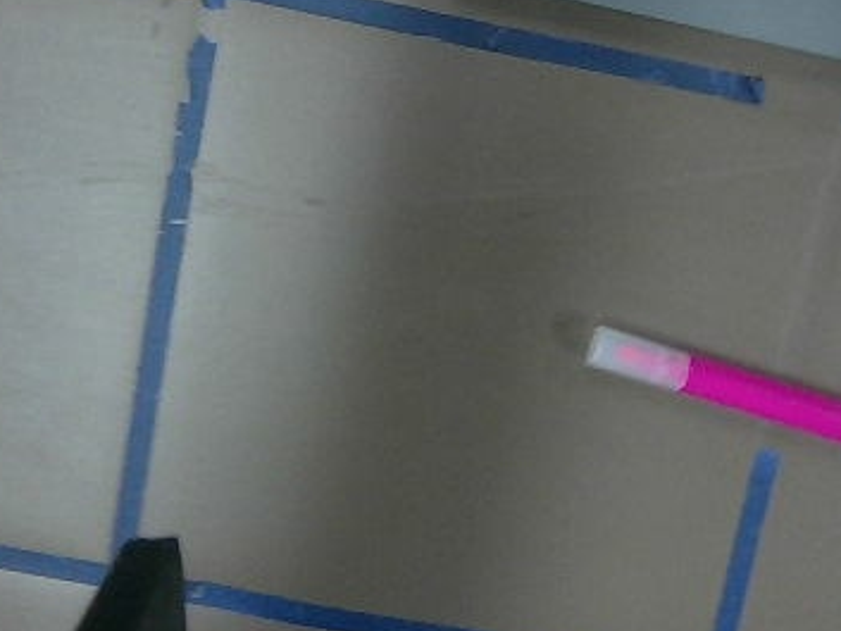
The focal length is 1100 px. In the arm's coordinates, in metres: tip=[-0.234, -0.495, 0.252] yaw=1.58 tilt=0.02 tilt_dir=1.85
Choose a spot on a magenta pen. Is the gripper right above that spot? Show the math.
Magenta pen: pixel (646, 360)
Where the gripper would land: (452, 240)
Gap right in the image: about 0.073 m
Gap up in the image: about -0.049 m
Image right, in the arm's axes = (cos(yaw), sin(yaw)) = (cos(1.58), sin(1.58)) = (-0.009, 1.000)
Image up, in the arm's axes = (-sin(yaw), cos(yaw)) = (-1.000, -0.009)
Move = gap right * image right + gap up * image up = 0.073 * (-0.009, 1.000) + (-0.049) * (-1.000, -0.009) = (0.048, 0.073) m
New position = tip + move = (-0.234, -0.495) + (0.048, 0.073) = (-0.186, -0.422) m
Length of the move = sqrt(0.048^2 + 0.073^2) = 0.087 m
Lined up (within 0.02 m)? 0.087 >= 0.02, so no
